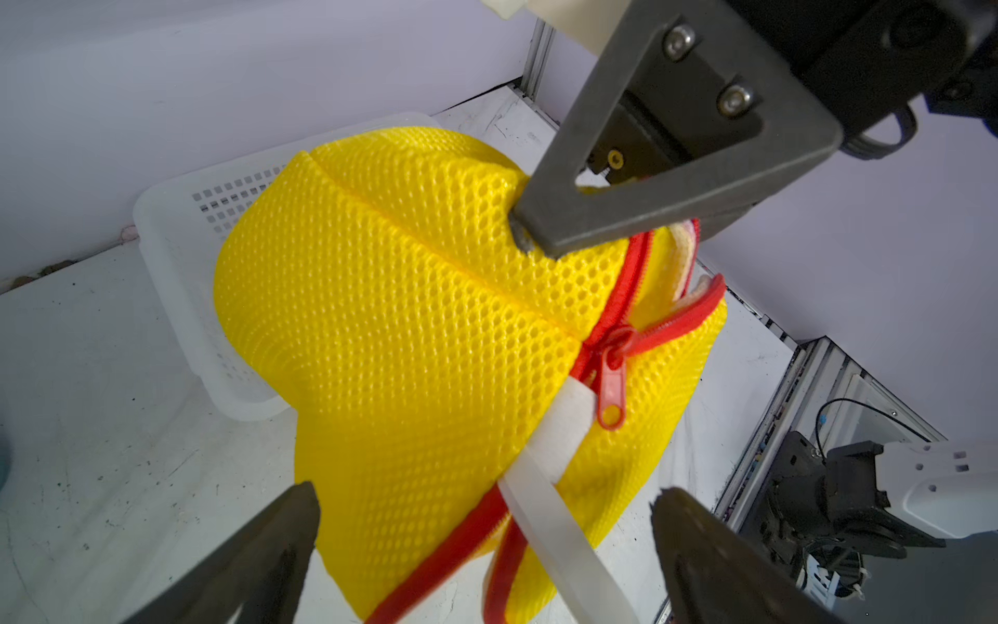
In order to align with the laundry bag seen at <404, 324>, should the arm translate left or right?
My answer: left.
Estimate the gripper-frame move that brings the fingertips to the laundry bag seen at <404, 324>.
The gripper should go 1.0 in to the left, 1.5 in up and 1.0 in forward.
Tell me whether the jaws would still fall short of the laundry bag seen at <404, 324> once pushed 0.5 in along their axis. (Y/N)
Y
